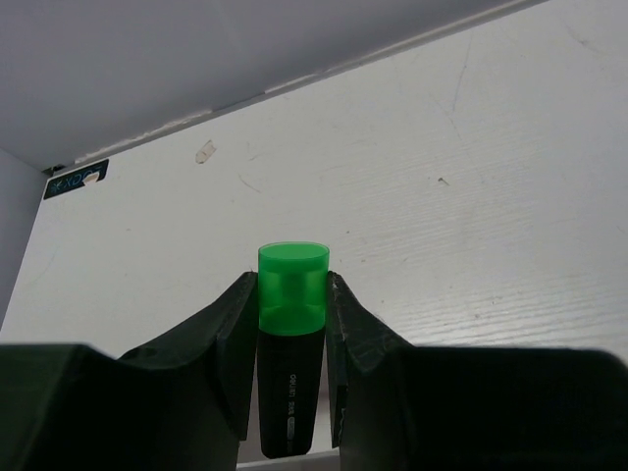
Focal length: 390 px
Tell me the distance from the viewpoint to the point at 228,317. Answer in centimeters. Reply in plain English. It's 9.8 centimeters away.
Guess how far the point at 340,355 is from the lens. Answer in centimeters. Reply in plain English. It's about 7.2 centimeters away.
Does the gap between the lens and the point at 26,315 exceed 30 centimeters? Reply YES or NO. YES
